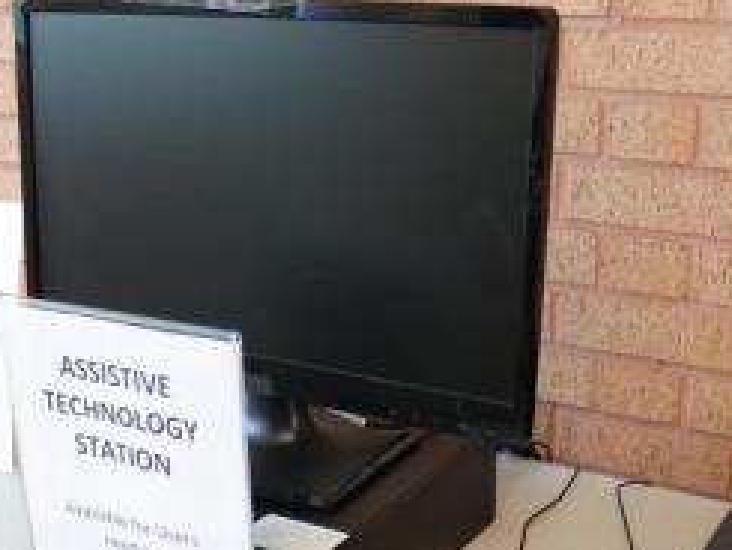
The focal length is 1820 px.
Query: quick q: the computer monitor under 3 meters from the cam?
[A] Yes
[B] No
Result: A
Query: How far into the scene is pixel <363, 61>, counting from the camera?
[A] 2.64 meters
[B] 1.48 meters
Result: B
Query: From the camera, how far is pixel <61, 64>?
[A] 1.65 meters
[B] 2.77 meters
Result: A
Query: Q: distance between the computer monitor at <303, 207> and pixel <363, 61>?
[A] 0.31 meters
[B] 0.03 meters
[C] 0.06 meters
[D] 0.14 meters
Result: D
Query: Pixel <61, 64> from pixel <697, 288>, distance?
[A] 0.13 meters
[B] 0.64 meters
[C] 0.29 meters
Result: B
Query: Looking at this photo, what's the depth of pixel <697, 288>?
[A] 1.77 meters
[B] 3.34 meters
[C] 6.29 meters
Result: A
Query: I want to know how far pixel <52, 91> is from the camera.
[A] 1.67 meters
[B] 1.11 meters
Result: A
